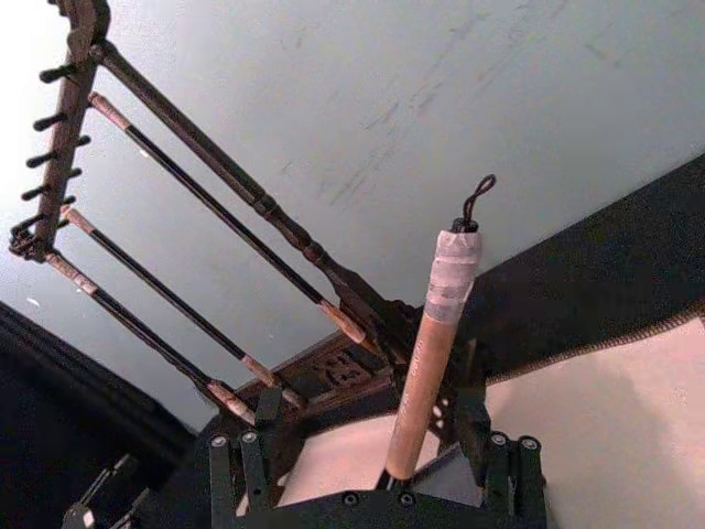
Prompt: quick q: the spot at (698, 198) under 20 cm from the cam? Yes or no?
Response: no

Prompt: Quick one: depth of the spot at (532, 155)?
Response: 36.1 cm

Prompt: How much farther from the viewer is the spot at (148, 73) than the spot at (660, 459)?
Response: 25.4 cm

